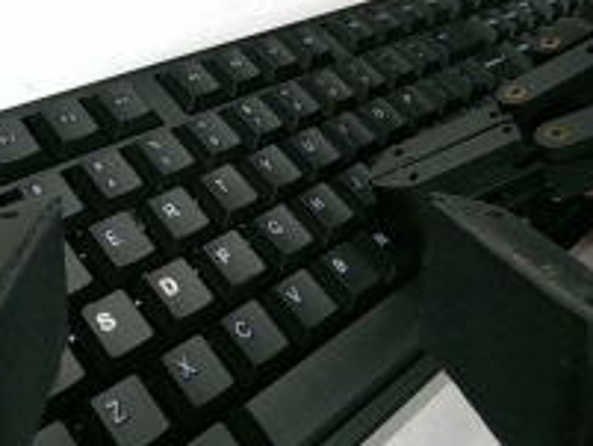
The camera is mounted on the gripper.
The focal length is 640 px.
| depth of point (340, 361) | 16.6 cm |
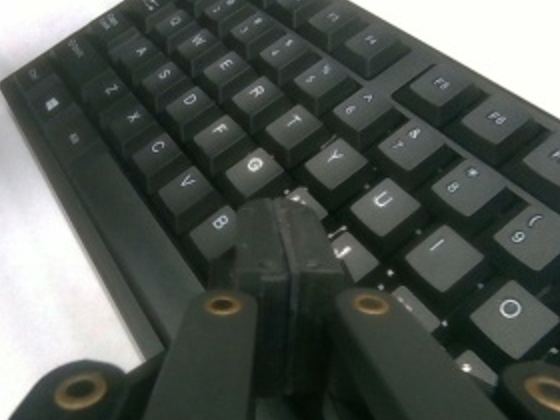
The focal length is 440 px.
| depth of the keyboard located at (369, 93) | 13.7 cm |
